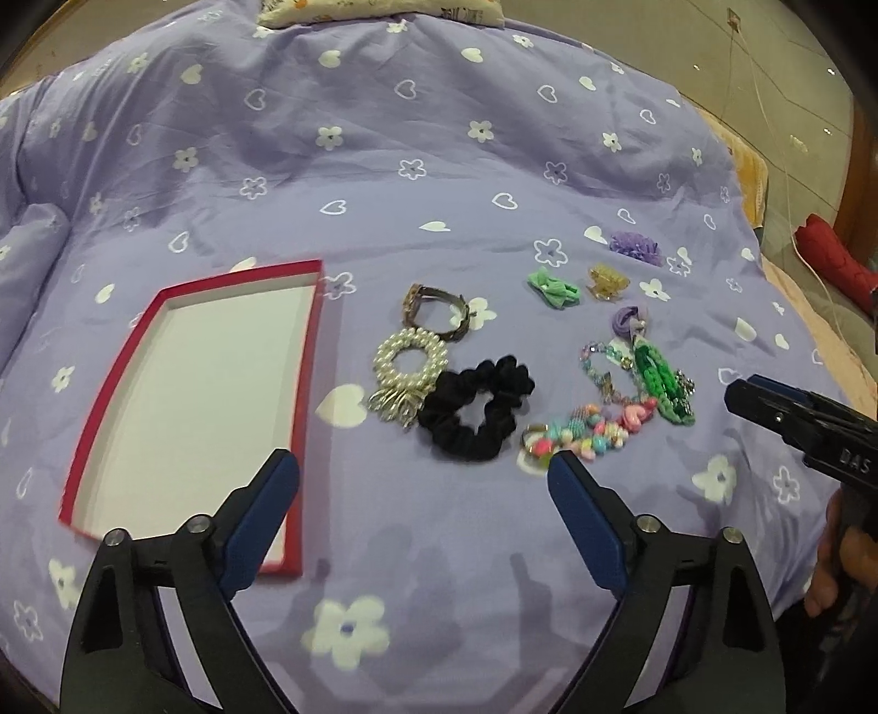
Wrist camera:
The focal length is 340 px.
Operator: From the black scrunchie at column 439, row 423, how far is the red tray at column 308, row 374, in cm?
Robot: 11
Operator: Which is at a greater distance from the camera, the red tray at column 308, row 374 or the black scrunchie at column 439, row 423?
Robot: red tray
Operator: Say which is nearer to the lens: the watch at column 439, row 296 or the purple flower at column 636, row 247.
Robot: watch
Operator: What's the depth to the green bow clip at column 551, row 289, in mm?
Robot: 307
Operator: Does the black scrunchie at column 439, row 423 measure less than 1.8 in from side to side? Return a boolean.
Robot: false
